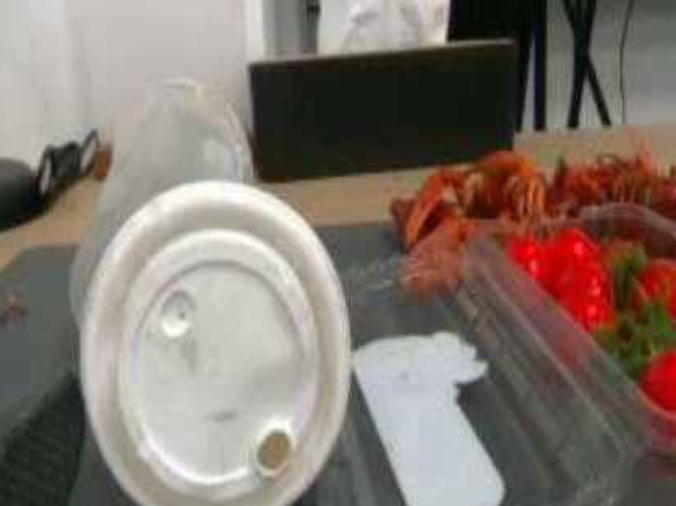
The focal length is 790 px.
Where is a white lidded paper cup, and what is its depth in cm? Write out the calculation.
Position in the image: (218, 352)
Opposite edges: (80, 362), (351, 350)
Size in pixels = sqrt((351 - 80)^2 + (362 - 350)^2) = 271 px
Physical size ≈ 9.0 cm
Distance from the camera = focal length * physical size / size in pixels = 790 * 9.0 / 271 = 26.2 cm
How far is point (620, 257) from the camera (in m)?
0.368
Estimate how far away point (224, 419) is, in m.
0.268
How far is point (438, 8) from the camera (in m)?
0.707
